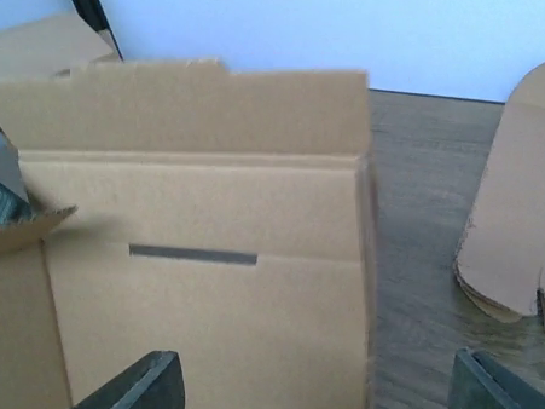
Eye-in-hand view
| the point at (168, 288) depth value | 0.178 m. |
| the box @ (203, 330) camera range | 0.177 m. |
| viewer distance to the point at (193, 81) | 0.139 m. |
| the point at (10, 408) camera range | 0.183 m. |
| viewer distance to the point at (487, 131) | 0.485 m. |
| depth of the point at (170, 231) | 0.170 m. |
| the point at (500, 157) z-depth | 0.433 m. |
